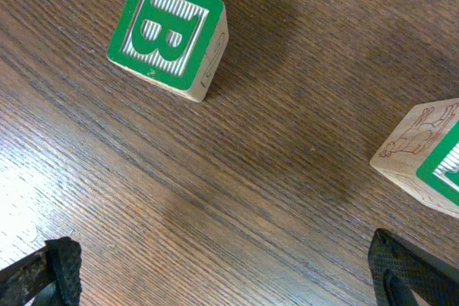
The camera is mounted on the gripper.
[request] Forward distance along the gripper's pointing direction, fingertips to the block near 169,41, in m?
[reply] Still 0.028 m.
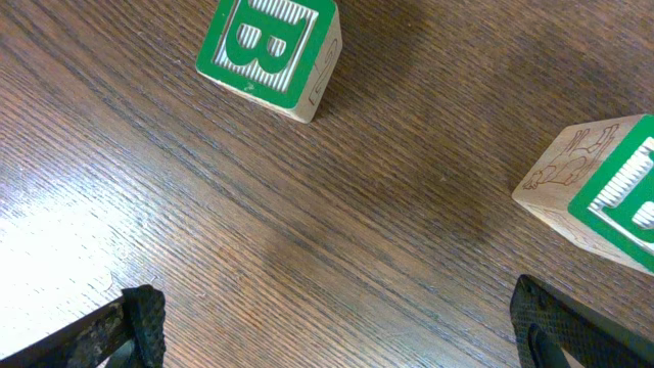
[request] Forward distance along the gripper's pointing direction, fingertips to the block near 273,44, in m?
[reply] Still 0.029 m.
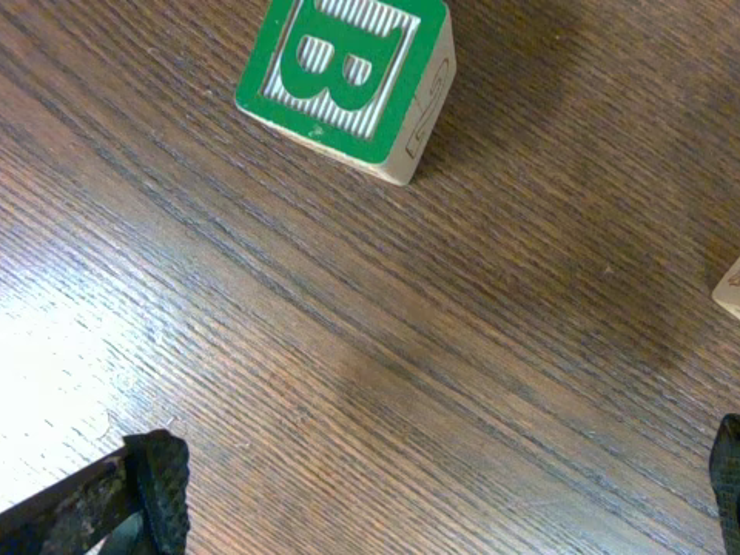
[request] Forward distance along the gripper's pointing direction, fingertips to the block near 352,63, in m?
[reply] Still 0.023 m.
